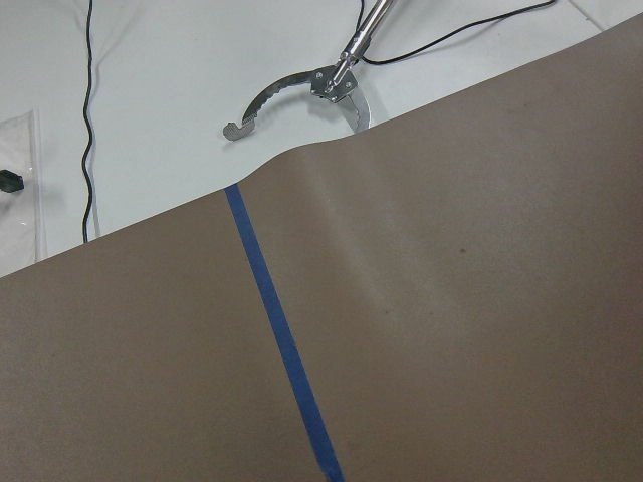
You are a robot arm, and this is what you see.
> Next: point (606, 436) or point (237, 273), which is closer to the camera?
point (606, 436)
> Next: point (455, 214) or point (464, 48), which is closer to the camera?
point (455, 214)
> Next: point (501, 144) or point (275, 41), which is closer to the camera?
point (501, 144)
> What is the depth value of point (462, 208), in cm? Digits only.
30.1
